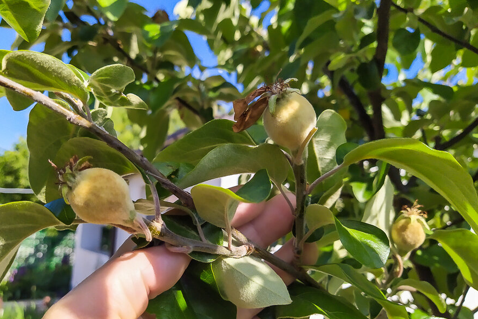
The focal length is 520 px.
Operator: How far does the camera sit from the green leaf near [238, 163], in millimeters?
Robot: approximately 236 mm
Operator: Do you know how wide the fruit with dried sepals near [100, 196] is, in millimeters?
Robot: approximately 22 mm
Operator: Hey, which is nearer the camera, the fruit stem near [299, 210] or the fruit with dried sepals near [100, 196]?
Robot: the fruit with dried sepals
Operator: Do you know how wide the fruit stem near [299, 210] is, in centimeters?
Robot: approximately 0.4 cm
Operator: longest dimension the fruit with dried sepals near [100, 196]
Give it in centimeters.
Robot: approximately 4.7 cm
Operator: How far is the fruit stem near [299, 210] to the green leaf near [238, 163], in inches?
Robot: approximately 1.5 in
